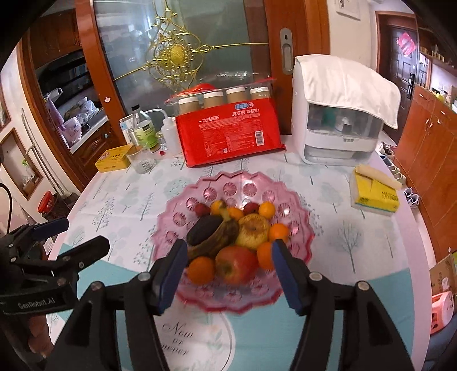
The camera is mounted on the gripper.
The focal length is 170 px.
**Question:** Please check if the red apple located at (235, 263)'s width goes beyond 41 mm.
**Answer:** yes

**Question:** Depth-wise, the dark avocado or the red apple located at (235, 263): which comes first?
**Answer:** the red apple

